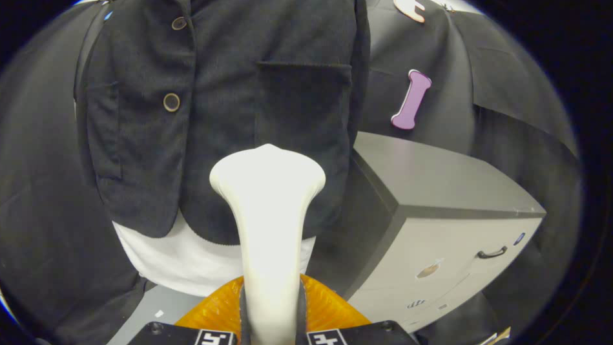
Give the depth of pixel (343, 280) relative to the camera. I need it in mm. Number only. Answer: 262
I'd like to know the distance between pixel (398, 296) and pixel (125, 303). I need it in mm. Number only. Answer: 1475
So how far away from us is pixel (447, 218) in this picture, in mm? Number only. Answer: 180
Distance from pixel (343, 280) to pixel (447, 218), in mm? Number only. Answer: 178
camera distance: pixel (398, 296) less than pixel (209, 102)? True or false? Answer: False.
